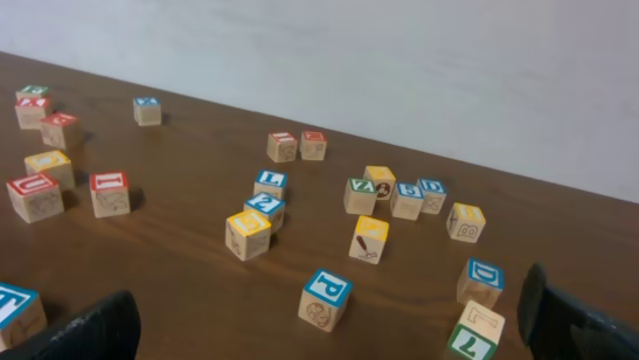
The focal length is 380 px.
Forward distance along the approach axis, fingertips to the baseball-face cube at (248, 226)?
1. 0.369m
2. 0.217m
2
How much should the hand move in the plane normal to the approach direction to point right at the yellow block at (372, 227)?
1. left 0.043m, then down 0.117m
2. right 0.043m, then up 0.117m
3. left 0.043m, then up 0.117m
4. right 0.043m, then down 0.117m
4
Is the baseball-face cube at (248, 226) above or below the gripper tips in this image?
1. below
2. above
2
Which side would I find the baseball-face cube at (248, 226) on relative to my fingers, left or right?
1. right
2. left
2
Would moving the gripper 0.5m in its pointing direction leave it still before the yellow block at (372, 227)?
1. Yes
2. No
2
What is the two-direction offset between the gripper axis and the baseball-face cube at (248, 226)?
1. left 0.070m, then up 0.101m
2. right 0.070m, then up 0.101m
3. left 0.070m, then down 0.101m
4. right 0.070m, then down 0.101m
3
